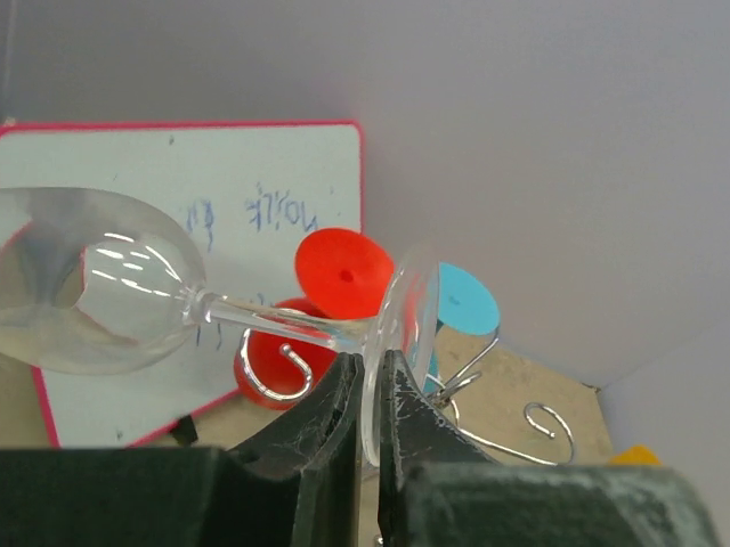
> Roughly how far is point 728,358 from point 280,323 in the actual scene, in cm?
99.9 centimeters
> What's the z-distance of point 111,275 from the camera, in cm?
16.1 centimeters
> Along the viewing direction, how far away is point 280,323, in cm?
16.3 centimeters
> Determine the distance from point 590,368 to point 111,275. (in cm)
104.8 centimeters
